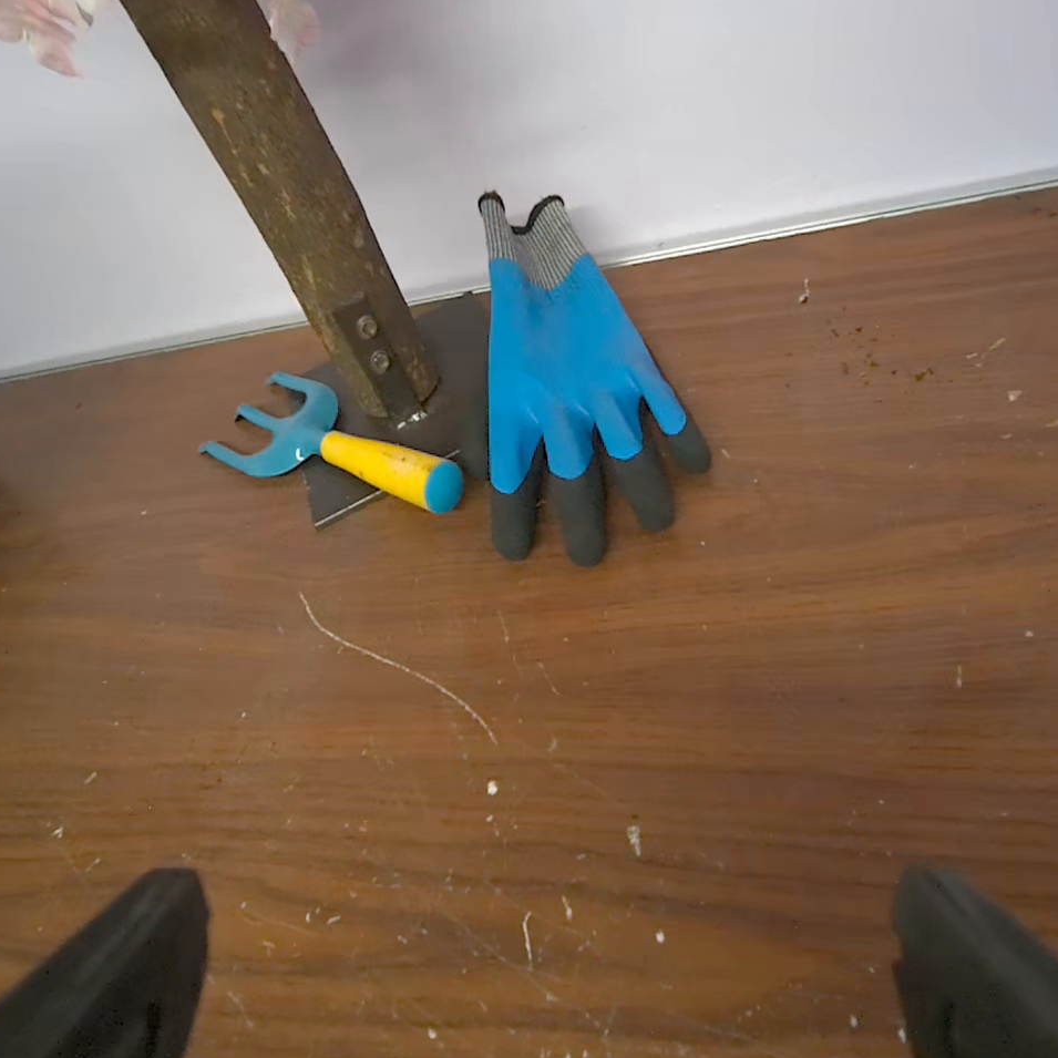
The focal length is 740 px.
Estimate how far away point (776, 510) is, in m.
0.341
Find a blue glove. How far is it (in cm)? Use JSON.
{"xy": [575, 377], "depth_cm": 39.9}
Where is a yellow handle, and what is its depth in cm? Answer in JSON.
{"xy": [420, 478], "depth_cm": 37.5}
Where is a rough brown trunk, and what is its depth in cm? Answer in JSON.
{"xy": [198, 21], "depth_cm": 30.4}
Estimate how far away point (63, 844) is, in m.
0.332
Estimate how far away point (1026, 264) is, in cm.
39.7
